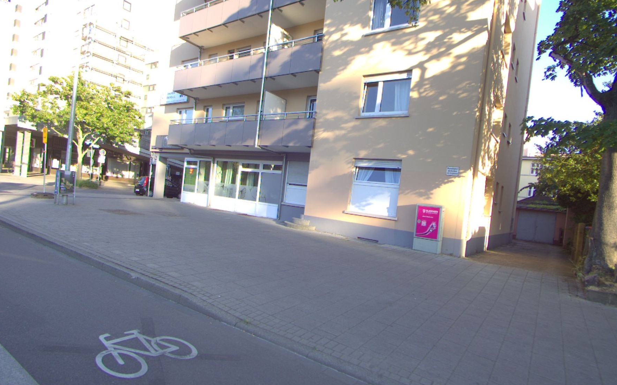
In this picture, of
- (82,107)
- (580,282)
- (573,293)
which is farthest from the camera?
(82,107)

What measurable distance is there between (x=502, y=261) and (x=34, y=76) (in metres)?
85.0

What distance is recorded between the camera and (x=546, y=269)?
9.44m

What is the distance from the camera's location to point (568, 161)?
10922 mm

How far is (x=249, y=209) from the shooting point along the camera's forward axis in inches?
670

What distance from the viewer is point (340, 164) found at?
12.2 m

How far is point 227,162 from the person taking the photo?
60.4 ft

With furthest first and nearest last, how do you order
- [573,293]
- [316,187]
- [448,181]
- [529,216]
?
[529,216] → [316,187] → [448,181] → [573,293]

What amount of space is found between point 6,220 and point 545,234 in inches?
1168

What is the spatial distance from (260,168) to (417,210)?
8.82m

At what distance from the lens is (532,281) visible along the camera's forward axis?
7367 millimetres

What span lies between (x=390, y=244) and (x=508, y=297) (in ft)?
16.1

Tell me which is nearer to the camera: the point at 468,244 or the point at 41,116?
the point at 468,244

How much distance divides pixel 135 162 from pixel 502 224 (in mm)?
49145

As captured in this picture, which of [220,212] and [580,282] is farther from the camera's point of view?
[220,212]

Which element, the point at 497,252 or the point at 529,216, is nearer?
the point at 497,252

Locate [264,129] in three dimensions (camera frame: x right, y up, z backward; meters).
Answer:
(-1.81, 2.48, -14.27)

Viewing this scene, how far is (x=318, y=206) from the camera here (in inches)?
496

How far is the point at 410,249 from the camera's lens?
10184mm

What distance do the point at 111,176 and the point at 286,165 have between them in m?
42.6

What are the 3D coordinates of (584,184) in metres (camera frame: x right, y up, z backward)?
(7.93, 0.22, -9.81)

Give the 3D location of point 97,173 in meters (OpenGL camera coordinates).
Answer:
(-28.89, 2.47, -47.31)

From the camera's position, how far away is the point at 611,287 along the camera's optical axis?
6.31m
